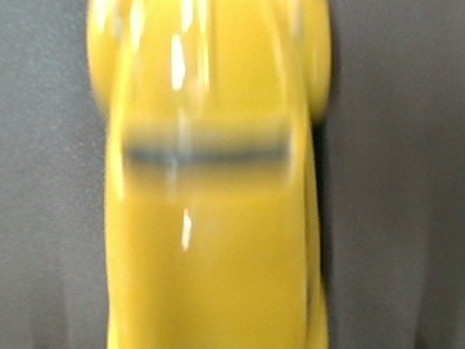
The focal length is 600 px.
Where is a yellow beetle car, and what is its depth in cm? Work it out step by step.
Position in the image: (210, 34)
Endpoints: (106, 212), (317, 212)
Span in the image = 317 − 106 = 211 px
Physical span ≈ 4.1 cm
Depth = focal length × physical span ÷ span in the image = 600 × 4.1 ÷ 211 = 11.7 cm
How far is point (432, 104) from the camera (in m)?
0.136
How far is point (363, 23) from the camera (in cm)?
13.3
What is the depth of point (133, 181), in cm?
11.1
